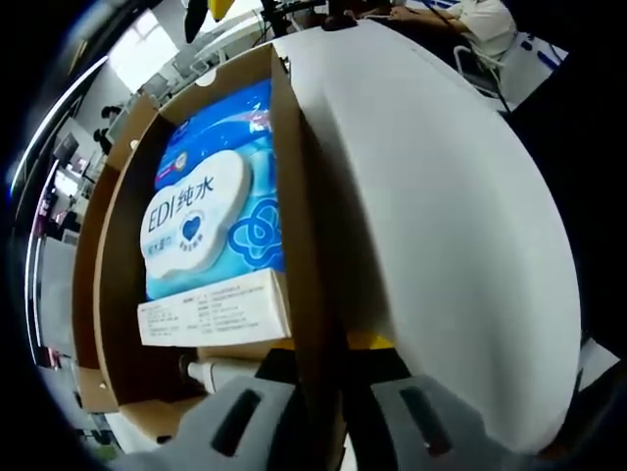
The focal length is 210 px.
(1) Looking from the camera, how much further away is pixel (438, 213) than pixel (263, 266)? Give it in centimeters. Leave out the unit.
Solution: 4.3
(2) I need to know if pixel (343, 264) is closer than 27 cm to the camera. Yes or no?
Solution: yes
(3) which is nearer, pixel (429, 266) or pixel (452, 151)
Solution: pixel (429, 266)
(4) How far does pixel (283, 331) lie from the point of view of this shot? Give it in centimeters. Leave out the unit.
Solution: 7.1
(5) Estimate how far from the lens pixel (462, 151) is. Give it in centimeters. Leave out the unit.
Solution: 14.7
